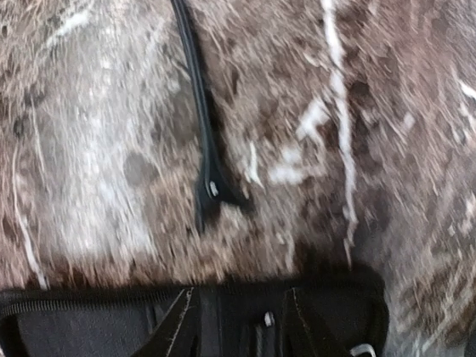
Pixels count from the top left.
Q: Estimate the gripper-frame move that brings the fingertips to the thin black clip at (200,110). (Unit: centimetres)
A: 1.8 centimetres to the left, 5.0 centimetres up, 5.8 centimetres forward.
